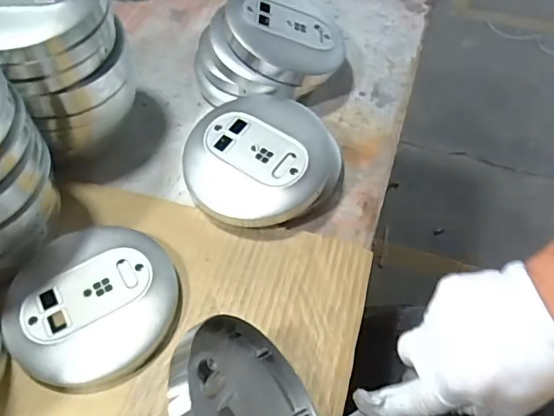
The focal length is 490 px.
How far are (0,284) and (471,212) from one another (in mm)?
1149

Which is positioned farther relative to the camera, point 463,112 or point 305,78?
point 463,112

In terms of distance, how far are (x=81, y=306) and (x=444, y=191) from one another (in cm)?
114.9

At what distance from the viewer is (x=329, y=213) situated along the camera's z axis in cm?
46.3

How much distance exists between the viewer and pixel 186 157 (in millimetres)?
451

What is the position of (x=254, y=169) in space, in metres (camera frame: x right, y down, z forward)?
(-0.020, -0.034, 0.438)

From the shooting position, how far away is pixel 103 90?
0.466 metres

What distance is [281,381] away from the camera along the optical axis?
1.187 ft

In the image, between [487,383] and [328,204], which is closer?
[487,383]

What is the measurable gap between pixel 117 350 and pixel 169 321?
0.044 meters

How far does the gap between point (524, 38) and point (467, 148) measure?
0.675 meters

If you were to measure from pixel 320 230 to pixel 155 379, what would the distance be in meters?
0.191

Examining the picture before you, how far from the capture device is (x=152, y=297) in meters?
0.388

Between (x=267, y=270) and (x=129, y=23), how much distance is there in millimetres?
437

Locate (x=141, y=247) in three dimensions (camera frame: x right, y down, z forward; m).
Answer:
(-0.116, 0.034, 0.418)

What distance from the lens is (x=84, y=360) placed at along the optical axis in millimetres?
363

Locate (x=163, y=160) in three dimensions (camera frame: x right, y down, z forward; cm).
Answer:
(-11.6, -4.9, 50.0)

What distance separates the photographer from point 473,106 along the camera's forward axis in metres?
1.553

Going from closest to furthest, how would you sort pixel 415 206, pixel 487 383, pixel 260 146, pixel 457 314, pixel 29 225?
pixel 487 383, pixel 457 314, pixel 29 225, pixel 260 146, pixel 415 206

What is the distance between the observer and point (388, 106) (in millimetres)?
552

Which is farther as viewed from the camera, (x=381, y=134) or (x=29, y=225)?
(x=381, y=134)

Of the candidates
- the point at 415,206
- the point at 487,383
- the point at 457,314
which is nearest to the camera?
the point at 487,383

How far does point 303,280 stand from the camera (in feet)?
1.378
